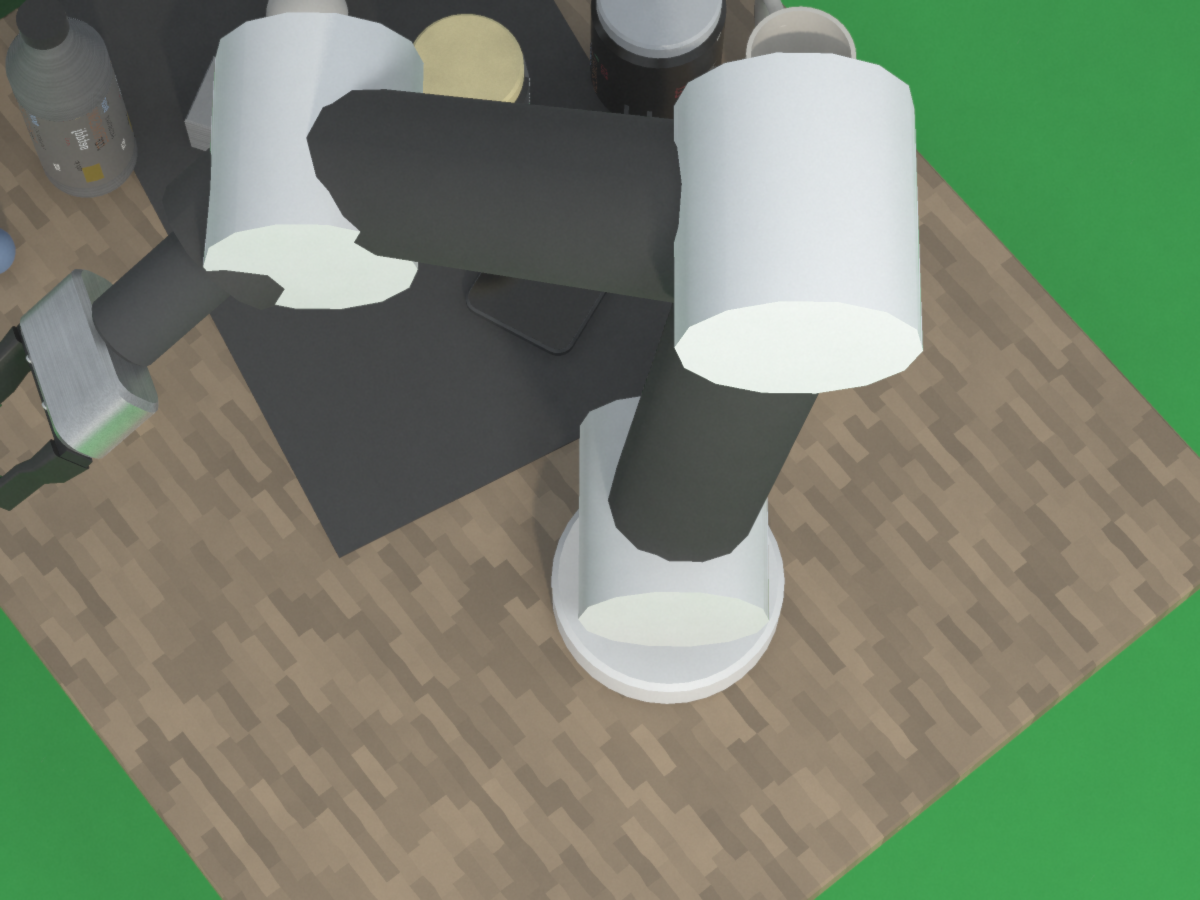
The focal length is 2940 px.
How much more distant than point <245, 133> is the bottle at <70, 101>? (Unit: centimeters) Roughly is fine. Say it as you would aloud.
thirty-two centimetres
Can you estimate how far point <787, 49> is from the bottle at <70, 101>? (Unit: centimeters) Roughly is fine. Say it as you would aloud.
forty-six centimetres
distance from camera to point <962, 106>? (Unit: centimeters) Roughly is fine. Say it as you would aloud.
two hundred eighty-nine centimetres
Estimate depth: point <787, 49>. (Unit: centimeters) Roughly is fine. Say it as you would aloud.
one hundred ninety-one centimetres
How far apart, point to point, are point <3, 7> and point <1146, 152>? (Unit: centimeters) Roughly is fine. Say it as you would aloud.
one hundred thirteen centimetres
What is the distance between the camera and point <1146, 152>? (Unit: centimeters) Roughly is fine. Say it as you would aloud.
two hundred eighty-seven centimetres
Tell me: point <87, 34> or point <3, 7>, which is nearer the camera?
point <87, 34>
